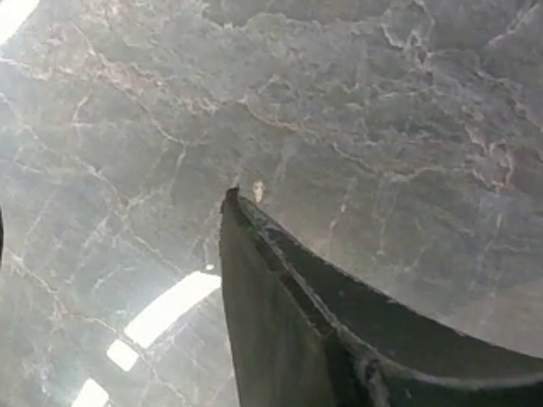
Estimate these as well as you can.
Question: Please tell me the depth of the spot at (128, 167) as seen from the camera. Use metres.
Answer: about 0.192 metres

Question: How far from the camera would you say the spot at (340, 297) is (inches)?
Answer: about 3.8 inches

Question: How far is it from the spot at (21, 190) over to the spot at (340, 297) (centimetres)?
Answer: about 13.3 centimetres

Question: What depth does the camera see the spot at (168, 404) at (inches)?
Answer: about 8.4 inches

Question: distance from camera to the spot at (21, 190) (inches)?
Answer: about 8.0 inches

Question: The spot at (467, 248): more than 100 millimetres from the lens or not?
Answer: yep

